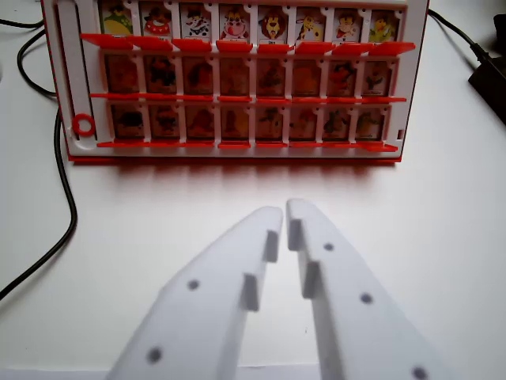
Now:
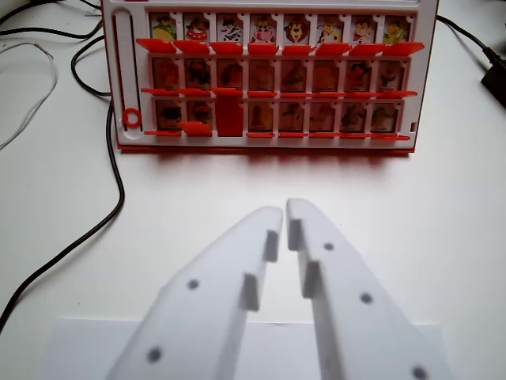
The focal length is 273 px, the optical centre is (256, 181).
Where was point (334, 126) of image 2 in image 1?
[316, 133]
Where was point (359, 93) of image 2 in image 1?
[343, 98]
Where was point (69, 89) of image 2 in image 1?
[14, 87]
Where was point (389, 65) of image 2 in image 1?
[375, 66]
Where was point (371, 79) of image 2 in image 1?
[356, 82]
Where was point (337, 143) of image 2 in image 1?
[320, 152]
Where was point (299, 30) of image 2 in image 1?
[276, 24]
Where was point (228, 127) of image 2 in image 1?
[198, 135]
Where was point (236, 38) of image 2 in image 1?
[204, 32]
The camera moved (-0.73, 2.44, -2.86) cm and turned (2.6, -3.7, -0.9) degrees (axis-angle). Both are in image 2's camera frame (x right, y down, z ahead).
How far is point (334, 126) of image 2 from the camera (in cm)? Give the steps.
Match in image 1: (316, 133)
Lens distortion: small
Without the rotation = (316, 133) rotated by (-2.6, 3.7, 0.9) degrees = (335, 146)
Disparity in y = 146 − 126 = 20 px
Pixels from centre = 146 − 181 = -35 px
Depth = (focal length × move down − pixels from centre × move ahead) ÷ disparity = (273 × 2.44 − (-35) × (-2.86)) ÷ 20 = (666.12 − 100.1) ÷ 20 = 566.02 ÷ 20 = 28.3 cm
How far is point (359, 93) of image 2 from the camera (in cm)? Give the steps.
Match in image 1: (343, 98)
Lens distortion: small
Without the rotation = (343, 98) rotated by (-2.6, 3.7, 0.9) degrees = (363, 111)
Disparity in y = 111 − 93 = 18 px
Pixels from centre = 111 − 181 = -70 px
Depth = (focal length × move down − pixels from centre × move ahead) ÷ disparity = (273 × 2.44 − (-70) × (-2.86)) ÷ 18 = (666.12 − 200.2) ÷ 18 = 465.92 ÷ 18 = 25.9 cm
